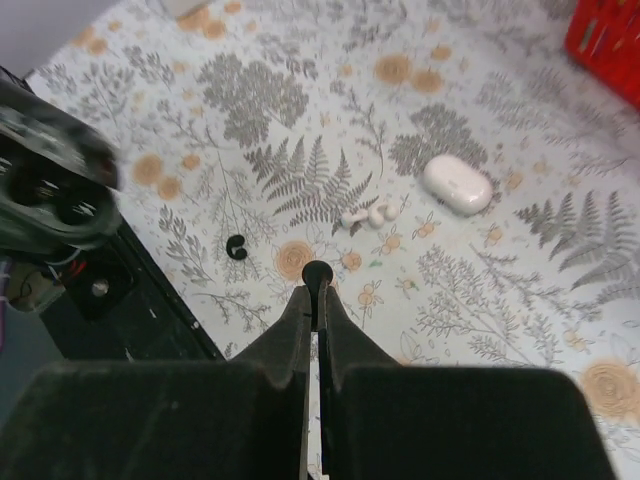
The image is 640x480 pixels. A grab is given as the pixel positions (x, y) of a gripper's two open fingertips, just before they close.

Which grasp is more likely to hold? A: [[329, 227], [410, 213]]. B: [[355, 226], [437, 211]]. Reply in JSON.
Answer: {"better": "A", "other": "finger_hits_object"}

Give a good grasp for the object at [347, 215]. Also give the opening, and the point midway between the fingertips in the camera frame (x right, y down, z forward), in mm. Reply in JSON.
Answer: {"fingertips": [[366, 200], [372, 238]], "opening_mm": 40, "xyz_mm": [48, -25, 386]}

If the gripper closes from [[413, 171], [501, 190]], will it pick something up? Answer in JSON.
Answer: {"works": true}

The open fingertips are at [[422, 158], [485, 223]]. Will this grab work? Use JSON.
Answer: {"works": true}

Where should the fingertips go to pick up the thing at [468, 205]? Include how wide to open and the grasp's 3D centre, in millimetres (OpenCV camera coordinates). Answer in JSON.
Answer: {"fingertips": [[435, 210], [474, 165]], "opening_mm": 60, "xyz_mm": [130, -55, 377]}

